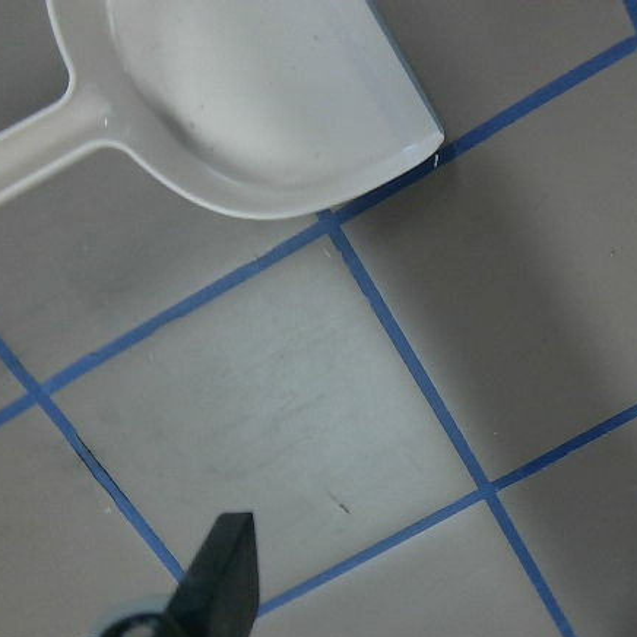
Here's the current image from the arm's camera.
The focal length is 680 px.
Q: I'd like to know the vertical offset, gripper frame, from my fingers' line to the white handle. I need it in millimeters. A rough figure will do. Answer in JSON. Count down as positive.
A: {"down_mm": -103}
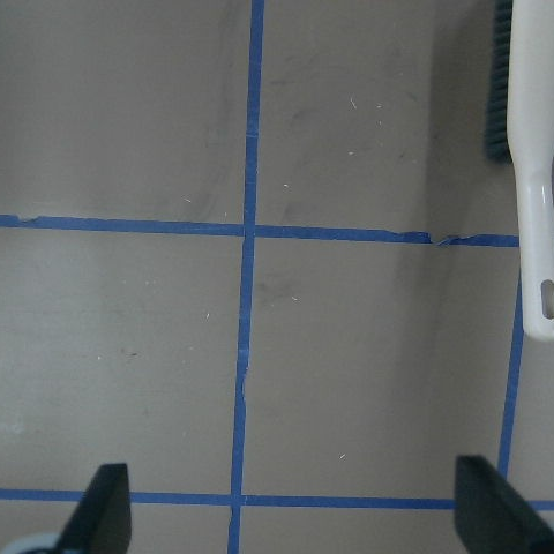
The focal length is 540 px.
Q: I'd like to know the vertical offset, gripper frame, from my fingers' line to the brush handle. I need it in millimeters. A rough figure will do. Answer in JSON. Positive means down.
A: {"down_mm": -219}
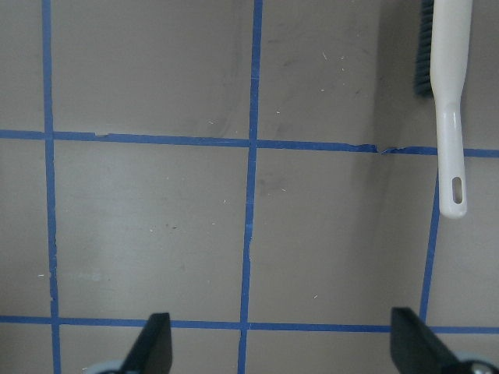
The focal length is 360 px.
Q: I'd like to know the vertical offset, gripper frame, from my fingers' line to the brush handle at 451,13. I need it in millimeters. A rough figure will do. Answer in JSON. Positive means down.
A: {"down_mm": -216}
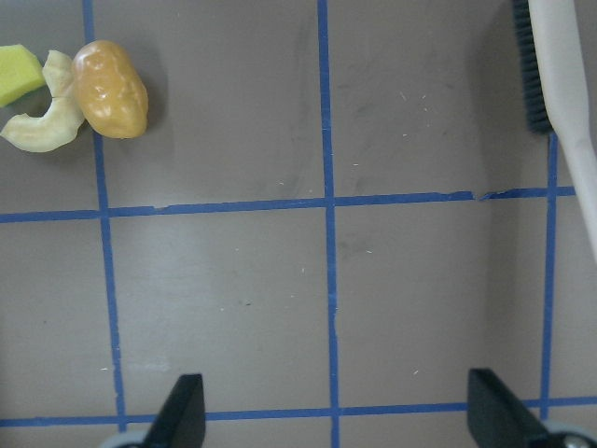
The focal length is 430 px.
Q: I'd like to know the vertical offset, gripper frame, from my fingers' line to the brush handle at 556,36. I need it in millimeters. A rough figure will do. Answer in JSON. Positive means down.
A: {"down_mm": -205}
